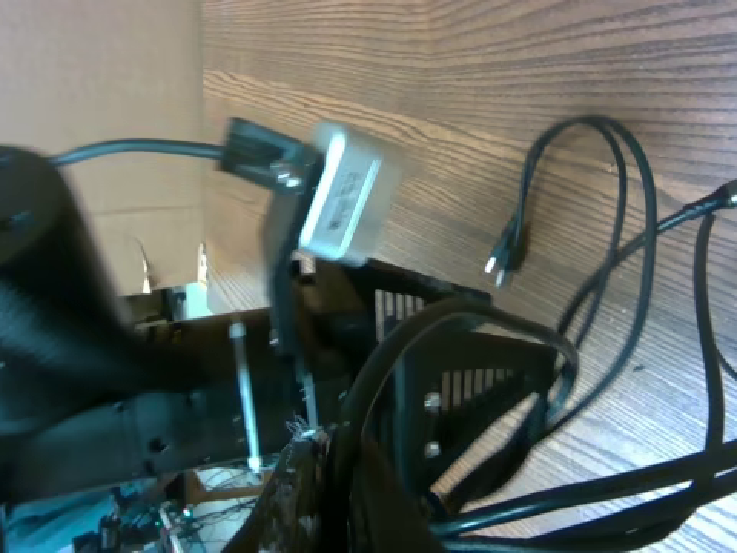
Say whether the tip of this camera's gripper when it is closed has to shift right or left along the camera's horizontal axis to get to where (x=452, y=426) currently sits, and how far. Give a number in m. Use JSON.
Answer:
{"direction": "right", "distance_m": 0.034}

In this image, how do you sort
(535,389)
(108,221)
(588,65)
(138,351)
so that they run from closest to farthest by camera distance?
(138,351) < (535,389) < (588,65) < (108,221)

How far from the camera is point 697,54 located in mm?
264

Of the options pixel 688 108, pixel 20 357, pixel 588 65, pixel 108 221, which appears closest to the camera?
pixel 20 357

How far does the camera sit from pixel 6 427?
13.3cm

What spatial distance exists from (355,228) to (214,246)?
2.442 ft

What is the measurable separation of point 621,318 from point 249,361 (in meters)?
0.25

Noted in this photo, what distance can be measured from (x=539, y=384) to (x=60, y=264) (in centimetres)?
17.0

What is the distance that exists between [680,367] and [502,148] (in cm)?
18.4

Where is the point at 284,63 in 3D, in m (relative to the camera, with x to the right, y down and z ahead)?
(-0.098, -0.250, 0.580)

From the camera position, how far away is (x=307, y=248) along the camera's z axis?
16.5 centimetres

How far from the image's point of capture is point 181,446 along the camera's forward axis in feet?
0.55

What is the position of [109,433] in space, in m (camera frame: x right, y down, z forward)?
(-0.085, 0.052, 0.161)

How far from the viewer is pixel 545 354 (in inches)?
7.70

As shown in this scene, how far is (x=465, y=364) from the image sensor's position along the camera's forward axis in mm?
176

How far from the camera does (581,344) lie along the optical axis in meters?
0.34

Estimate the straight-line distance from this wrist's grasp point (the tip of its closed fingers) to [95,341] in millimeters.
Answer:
81

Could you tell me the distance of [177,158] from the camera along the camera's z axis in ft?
2.67

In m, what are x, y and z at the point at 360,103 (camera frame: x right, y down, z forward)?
(-0.008, -0.168, 0.483)

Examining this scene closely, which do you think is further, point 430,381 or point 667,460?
point 667,460

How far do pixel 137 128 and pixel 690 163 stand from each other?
74.0 cm

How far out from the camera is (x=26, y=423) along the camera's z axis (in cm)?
13.3

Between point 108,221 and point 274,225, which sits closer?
point 274,225

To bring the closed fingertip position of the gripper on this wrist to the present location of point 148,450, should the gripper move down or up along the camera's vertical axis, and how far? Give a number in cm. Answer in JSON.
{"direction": "down", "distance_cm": 2.5}

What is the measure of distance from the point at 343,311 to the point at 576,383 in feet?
0.78

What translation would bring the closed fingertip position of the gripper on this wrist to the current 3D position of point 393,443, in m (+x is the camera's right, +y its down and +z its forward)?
(0.012, 0.020, 0.068)

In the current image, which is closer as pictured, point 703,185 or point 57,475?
point 57,475
